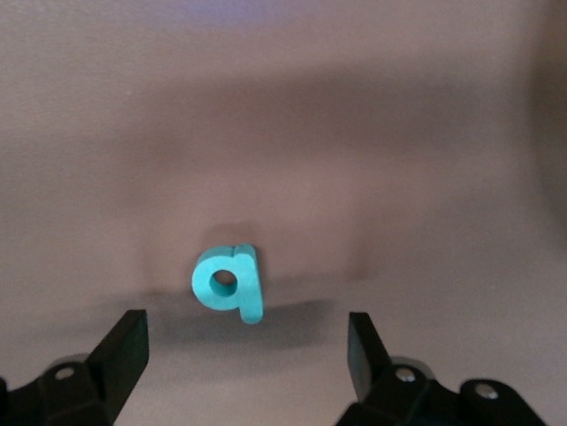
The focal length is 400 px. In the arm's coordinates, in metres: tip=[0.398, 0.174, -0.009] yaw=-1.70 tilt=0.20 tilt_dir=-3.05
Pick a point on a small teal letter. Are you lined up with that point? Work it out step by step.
Small teal letter: at (241, 295)
Spot straight below the gripper: (251, 325)
Error right in the picture ≈ -0.003 m
Error up in the picture ≈ 0.021 m
Picture right, in the arm's axes = (cos(yaw), sin(yaw)) = (cos(-1.70), sin(-1.70)) = (-0.129, -0.992)
Picture up, in the arm's axes = (-sin(yaw), cos(yaw)) = (0.992, -0.129)
Move = error right × picture right + error up × picture up = -0.003 × (-0.129, -0.992) + 0.021 × (0.992, -0.129) = (0.021, 0.000) m
New position = tip + move = (0.398, 0.174) + (0.021, 0.000) = (0.419, 0.174) m
Distance to move = √(0.021² + 0.000²) = 0.021 m
Lined up (within 0.02 m)? 0.021 ≥ 0.02, so no
